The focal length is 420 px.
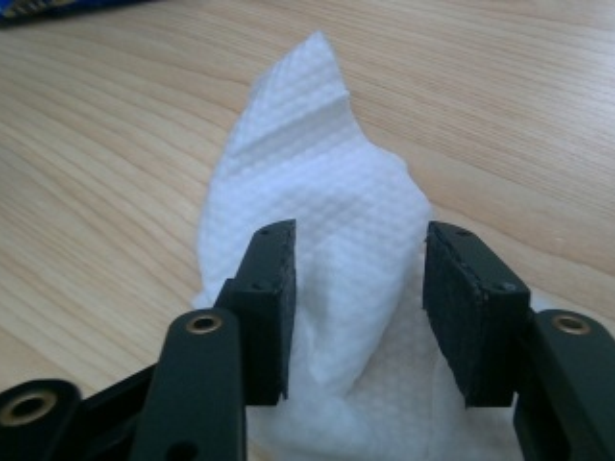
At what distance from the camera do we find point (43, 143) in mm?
164

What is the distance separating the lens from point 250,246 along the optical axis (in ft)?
0.28

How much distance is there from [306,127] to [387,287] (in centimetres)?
5.6

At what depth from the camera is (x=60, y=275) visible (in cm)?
13.3

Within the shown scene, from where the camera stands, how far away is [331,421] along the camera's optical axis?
83 mm

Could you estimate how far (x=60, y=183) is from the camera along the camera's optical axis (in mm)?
153

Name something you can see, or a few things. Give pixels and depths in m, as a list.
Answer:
- wipe (325, 173): 0.117 m

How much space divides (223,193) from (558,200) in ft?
0.33

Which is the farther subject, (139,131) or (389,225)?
(139,131)

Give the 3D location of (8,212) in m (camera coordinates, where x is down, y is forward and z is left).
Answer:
(-0.006, 0.149, 0.103)

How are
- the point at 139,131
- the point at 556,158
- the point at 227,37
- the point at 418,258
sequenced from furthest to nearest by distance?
1. the point at 227,37
2. the point at 139,131
3. the point at 556,158
4. the point at 418,258

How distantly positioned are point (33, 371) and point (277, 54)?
0.459 feet

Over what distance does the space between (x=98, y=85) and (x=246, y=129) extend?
91mm

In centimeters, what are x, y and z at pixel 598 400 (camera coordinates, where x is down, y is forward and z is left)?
(2.1, 5.0, -3.6)

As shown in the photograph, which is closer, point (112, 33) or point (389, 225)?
point (389, 225)

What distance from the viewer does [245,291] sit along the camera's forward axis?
0.229ft

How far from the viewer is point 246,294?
0.229ft

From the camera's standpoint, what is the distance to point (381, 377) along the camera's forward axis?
0.09 m
